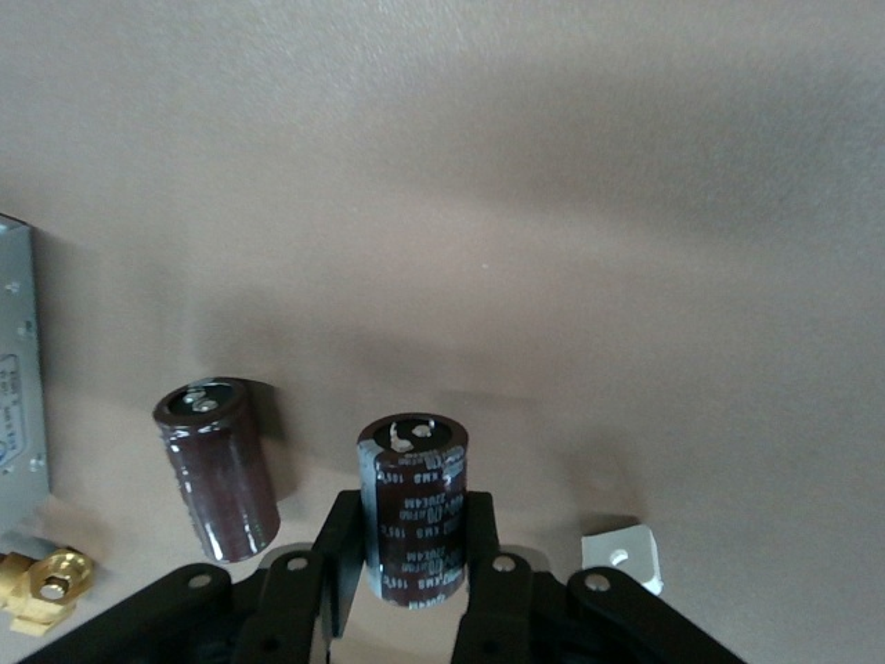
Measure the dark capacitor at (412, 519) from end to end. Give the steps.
True size: about 5.5 cm
Opposite edges: (412, 412), (412, 607)
Size in pixels = 607 - 412 = 195 px
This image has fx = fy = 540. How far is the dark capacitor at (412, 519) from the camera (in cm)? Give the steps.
Distance = focal length * true size / size in pixels = 540 * 5.5 / 195 = 15.2 cm
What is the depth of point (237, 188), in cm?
16.0
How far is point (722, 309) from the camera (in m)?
0.152
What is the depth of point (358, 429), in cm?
19.2
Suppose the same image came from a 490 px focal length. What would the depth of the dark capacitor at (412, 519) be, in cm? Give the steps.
Distance = focal length * true size / size in pixels = 490 * 5.5 / 195 = 13.8 cm
